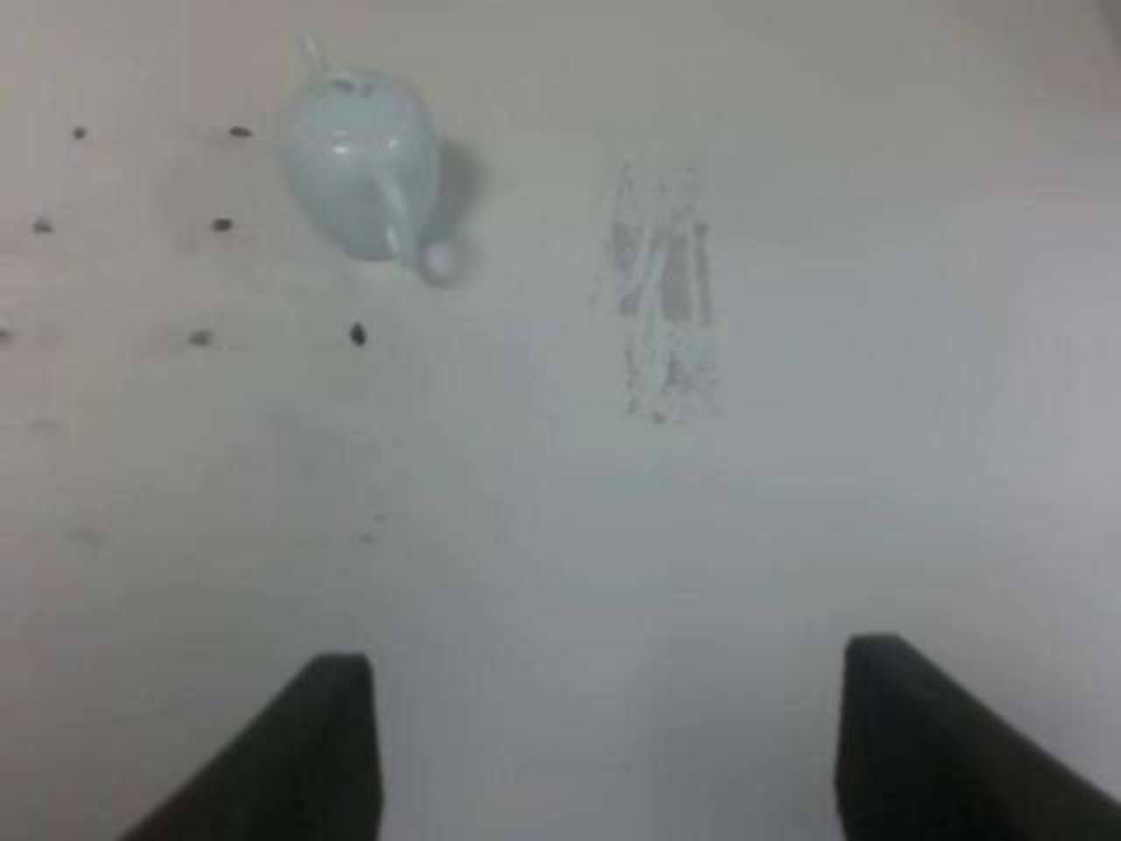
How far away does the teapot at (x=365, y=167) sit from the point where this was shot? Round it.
Approx. 45 cm.
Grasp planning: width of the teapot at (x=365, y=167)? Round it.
Approx. 7 cm.
